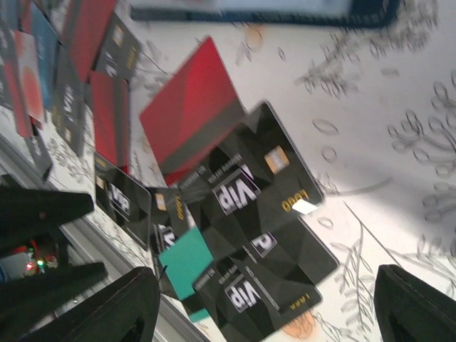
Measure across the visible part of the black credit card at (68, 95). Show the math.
True span ≈ 8.2 cm
Opposite edges: (68, 54), (68, 144)
Span in pixels = 144 - 54 = 90 px
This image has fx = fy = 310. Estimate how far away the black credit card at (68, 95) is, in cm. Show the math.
Depth = focal length × true span / span in pixels = 310 × 8.2 / 90 = 28.2 cm
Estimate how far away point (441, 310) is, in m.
0.06
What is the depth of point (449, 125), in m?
0.10
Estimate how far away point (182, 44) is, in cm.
16.8
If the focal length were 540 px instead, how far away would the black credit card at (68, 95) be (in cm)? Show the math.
Depth = focal length × true span / span in pixels = 540 × 8.2 / 90 = 49.2 cm
